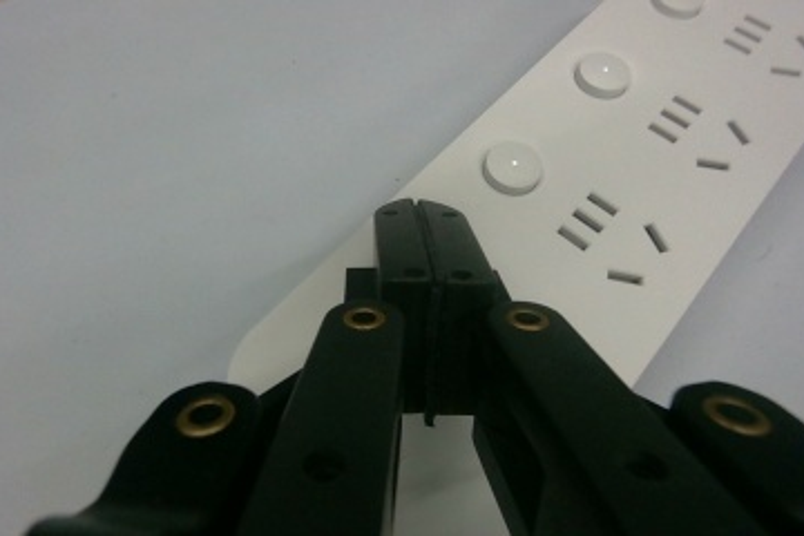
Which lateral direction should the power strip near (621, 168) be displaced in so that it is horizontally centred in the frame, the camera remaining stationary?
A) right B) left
B
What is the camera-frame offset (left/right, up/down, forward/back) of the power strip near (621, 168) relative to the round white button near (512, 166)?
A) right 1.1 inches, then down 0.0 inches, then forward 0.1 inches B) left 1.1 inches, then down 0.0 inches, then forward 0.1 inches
A
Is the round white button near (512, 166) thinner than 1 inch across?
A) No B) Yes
B
